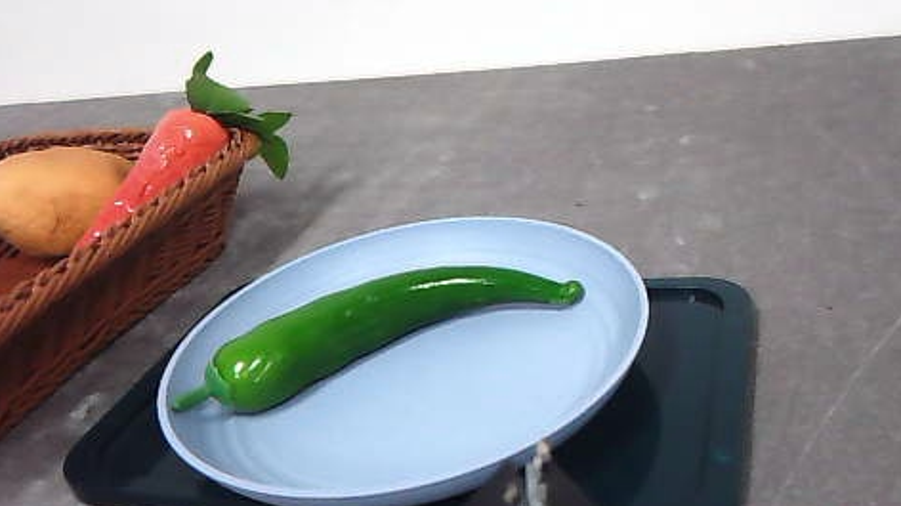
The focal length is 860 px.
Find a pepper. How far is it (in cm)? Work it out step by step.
Location: (302, 346)
Endpoints: (199, 385), (526, 273)
Span in pixels = √((526 - 199)² + (385 - 273)²) = 346 px
Real span ≈ 14.7 cm
Depth = focal length × real span / span in pixels = 860 × 14.7 / 346 = 36.5 cm
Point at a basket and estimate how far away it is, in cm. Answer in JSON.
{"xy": [0, 323], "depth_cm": 34.5}
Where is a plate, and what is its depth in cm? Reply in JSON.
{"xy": [407, 428], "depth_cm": 34.1}
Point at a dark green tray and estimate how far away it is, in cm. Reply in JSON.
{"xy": [657, 461], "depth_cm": 30.7}
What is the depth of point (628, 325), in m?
0.347
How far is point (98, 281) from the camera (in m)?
0.401
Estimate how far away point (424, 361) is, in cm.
38.0
